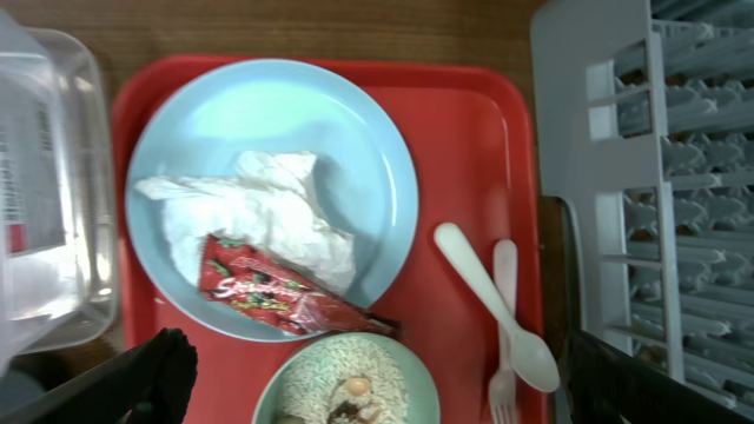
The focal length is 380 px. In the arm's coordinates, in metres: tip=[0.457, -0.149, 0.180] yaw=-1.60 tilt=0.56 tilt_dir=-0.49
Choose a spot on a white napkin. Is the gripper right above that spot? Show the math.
White napkin: pixel (255, 212)
Spot straight below the gripper: (311, 276)
Gap right in the picture ≈ -0.034 m
Gap up in the picture ≈ 0.038 m
Picture right, in the arm's axes = (cos(yaw), sin(yaw)) = (cos(-1.60), sin(-1.60)) = (-0.029, -1.000)
Picture up, in the arm's axes = (-sin(yaw), cos(yaw)) = (1.000, -0.029)
Move = gap right × picture right + gap up × picture up = -0.034 × (-0.029, -1.000) + 0.038 × (1.000, -0.029) = (0.039, 0.033) m
Goal = tip + move = (0.457, -0.149) + (0.039, 0.033) = (0.496, -0.116) m
Distance to move = √(0.039² + 0.033²) = 0.051 m
Lined up (within 0.02 m)? 0.051 ≥ 0.02, so no
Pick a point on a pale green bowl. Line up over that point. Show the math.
Pale green bowl: pixel (348, 383)
Spot straight below the gripper: (311, 276)
Gap right in the picture ≈ 0.030 m
Gap up in the picture ≈ -0.079 m
Picture right, in the arm's axes = (cos(yaw), sin(yaw)) = (cos(-1.60), sin(-1.60)) = (-0.029, -1.000)
Picture up, in the arm's axes = (-sin(yaw), cos(yaw)) = (1.000, -0.029)
Move = gap right × picture right + gap up × picture up = 0.030 × (-0.029, -1.000) + (-0.079) × (1.000, -0.029) = (-0.080, -0.028) m
Goal = tip + move = (0.457, -0.149) + (-0.080, -0.028) = (0.377, -0.177) m
Distance to move = √((-0.080)² + (-0.028)²) = 0.085 m
Lined up before the move (within 0.02 m)? 0.085 ≥ 0.02, so no
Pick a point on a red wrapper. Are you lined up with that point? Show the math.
Red wrapper: pixel (277, 289)
Spot straight below the gripper: (311, 276)
Gap right in the picture ≈ -0.020 m
Gap up in the picture ≈ -0.010 m
Picture right, in the arm's axes = (cos(yaw), sin(yaw)) = (cos(-1.60), sin(-1.60)) = (-0.029, -1.000)
Picture up, in the arm's axes = (-sin(yaw), cos(yaw)) = (1.000, -0.029)
Move = gap right × picture right + gap up × picture up = -0.020 × (-0.029, -1.000) + (-0.010) × (1.000, -0.029) = (-0.009, 0.020) m
Goal = tip + move = (0.457, -0.149) + (-0.009, 0.020) = (0.448, -0.129) m
Distance to move = √((-0.009)² + 0.020²) = 0.022 m
Lined up (within 0.02 m)? 0.022 ≥ 0.02, so no
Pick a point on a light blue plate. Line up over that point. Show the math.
Light blue plate: pixel (352, 130)
Spot straight below the gripper: (311, 276)
Gap right in the picture ≈ 0.031 m
Gap up in the picture ≈ 0.102 m
Picture right, in the arm's axes = (cos(yaw), sin(yaw)) = (cos(-1.60), sin(-1.60)) = (-0.029, -1.000)
Picture up, in the arm's axes = (-sin(yaw), cos(yaw)) = (1.000, -0.029)
Move = gap right × picture right + gap up × picture up = 0.031 × (-0.029, -1.000) + 0.102 × (1.000, -0.029) = (0.101, -0.034) m
Goal = tip + move = (0.457, -0.149) + (0.101, -0.034) = (0.558, -0.183) m
Distance to move = √(0.101² + (-0.034)²) = 0.107 m
Lined up before the move (within 0.02 m)? 0.107 ≥ 0.02, so no
